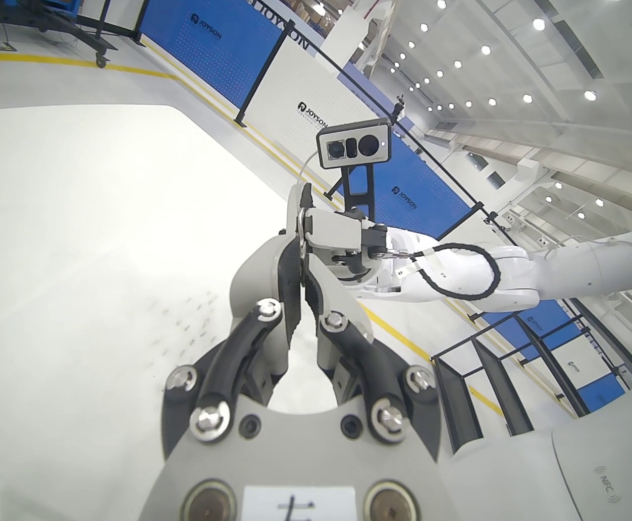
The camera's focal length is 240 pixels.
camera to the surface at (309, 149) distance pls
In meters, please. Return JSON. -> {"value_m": 2.967}
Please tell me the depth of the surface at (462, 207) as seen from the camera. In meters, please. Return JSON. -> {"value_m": 3.102}
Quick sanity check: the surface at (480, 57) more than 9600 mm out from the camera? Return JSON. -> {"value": false}
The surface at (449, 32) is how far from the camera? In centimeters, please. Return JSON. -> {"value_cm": 492.3}
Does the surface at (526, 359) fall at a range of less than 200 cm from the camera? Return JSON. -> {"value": false}
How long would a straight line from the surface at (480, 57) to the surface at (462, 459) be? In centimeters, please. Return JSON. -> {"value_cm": 736.6}
